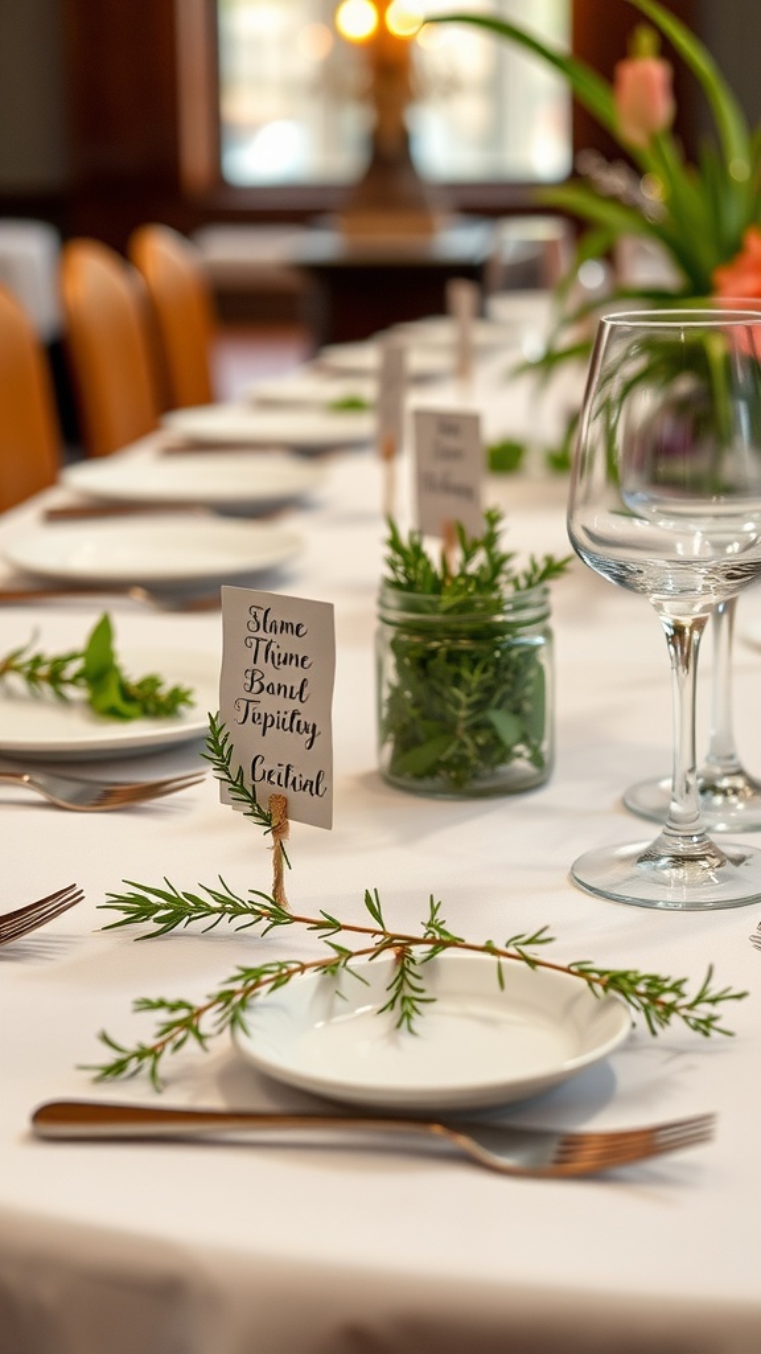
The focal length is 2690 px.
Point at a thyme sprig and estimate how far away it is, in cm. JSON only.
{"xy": [342, 955], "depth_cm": 83.5}
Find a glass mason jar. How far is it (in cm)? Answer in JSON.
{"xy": [464, 693], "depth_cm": 103.6}
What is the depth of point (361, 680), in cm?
128.9
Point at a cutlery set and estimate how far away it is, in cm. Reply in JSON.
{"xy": [448, 1133], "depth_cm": 76.6}
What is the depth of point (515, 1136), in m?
0.776
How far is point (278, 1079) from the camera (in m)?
0.794
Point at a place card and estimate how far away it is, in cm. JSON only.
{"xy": [279, 698], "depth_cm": 92.4}
